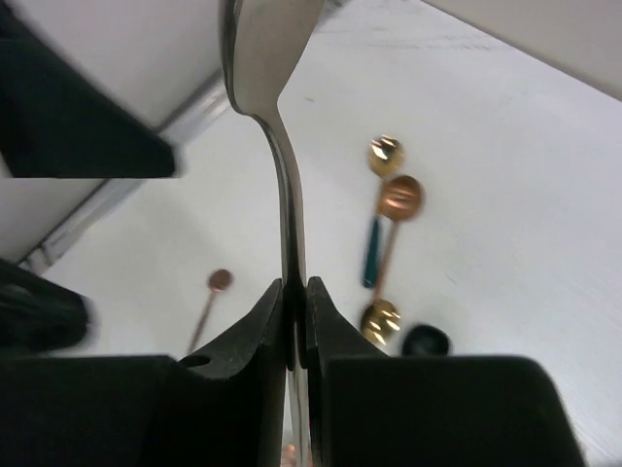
For pixel (593,195) and pixel (45,72), whose distance to the camera is larger?
Answer:
pixel (593,195)
For pixel (435,290) and pixel (53,34), whose distance to the camera is larger?
Answer:
pixel (53,34)
For pixel (128,240) and pixel (417,341), whose distance to the camera is larger?
Answer:
pixel (128,240)
Depth estimate for pixel (543,306), please. (Unit: centimeters)
Answer:
36.2 cm
